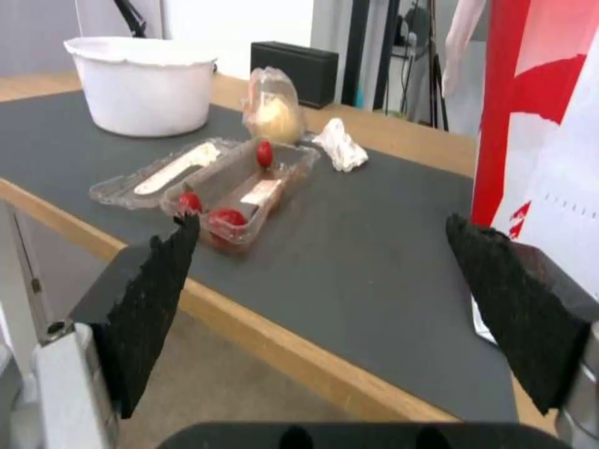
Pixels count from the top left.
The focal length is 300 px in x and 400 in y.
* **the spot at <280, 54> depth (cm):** 75.9
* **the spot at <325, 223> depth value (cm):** 35.8
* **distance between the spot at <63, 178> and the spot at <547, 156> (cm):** 48.7
